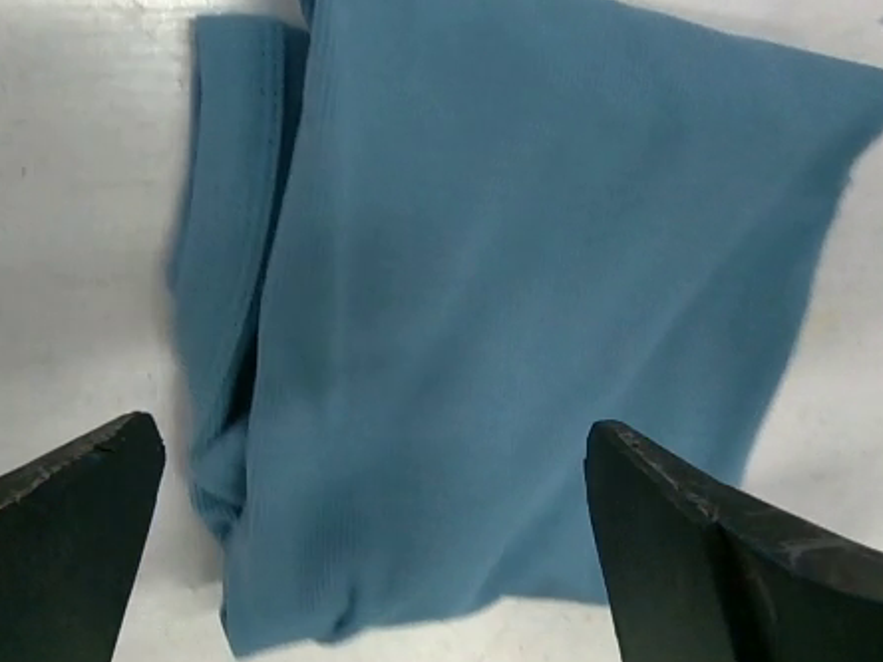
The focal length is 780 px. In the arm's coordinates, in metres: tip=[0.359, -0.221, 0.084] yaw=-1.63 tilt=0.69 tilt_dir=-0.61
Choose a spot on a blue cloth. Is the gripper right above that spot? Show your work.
Blue cloth: at (502, 211)
Spot straight below the gripper: (303, 367)
Gap right in the picture: about 0.052 m
Gap up in the picture: about 0.034 m
Picture right, in the arm's axes = (cos(yaw), sin(yaw)) = (cos(-1.63), sin(-1.63)) = (-0.059, -0.998)
Picture up, in the arm's axes = (-sin(yaw), cos(yaw)) = (0.998, -0.059)
Move = gap right * picture right + gap up * picture up = 0.052 * (-0.059, -0.998) + 0.034 * (0.998, -0.059) = (0.031, -0.054) m
New position = tip + move = (0.359, -0.221) + (0.031, -0.054) = (0.390, -0.275) m
Distance to move = sqrt(0.031^2 + (-0.054)^2) = 0.062 m
Lined up (within 0.02 m)? 0.062 >= 0.02, so no
